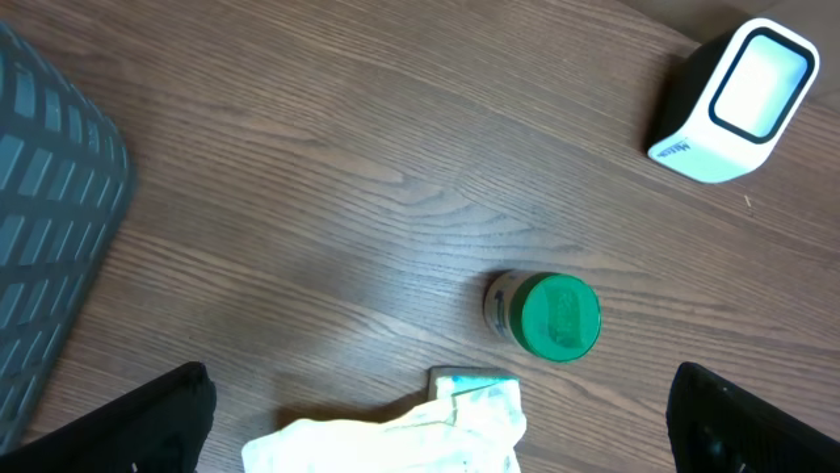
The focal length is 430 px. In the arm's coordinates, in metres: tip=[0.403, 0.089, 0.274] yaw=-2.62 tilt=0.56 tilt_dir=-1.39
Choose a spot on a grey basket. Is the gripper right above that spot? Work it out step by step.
Grey basket: pixel (68, 172)
Spot straight below the gripper: (353, 298)
Error right in the picture ≈ -0.160 m
Error up in the picture ≈ 0.076 m
Picture right, in the arm's axes = (cos(yaw), sin(yaw)) = (cos(-2.62), sin(-2.62)) = (-0.867, -0.498)
Picture up, in the arm's axes = (-sin(yaw), cos(yaw)) = (0.498, -0.867)
Move = error right · picture right + error up · picture up = -0.160 · (-0.867, -0.498) + 0.076 · (0.498, -0.867) = (0.177, 0.014) m
Goal = tip + move = (0.403, 0.089) + (0.177, 0.014) = (0.580, 0.103) m
Distance to move = √(0.177² + 0.014²) = 0.178 m
Lined up (within 0.02 m)? 0.178 ≥ 0.02, so no
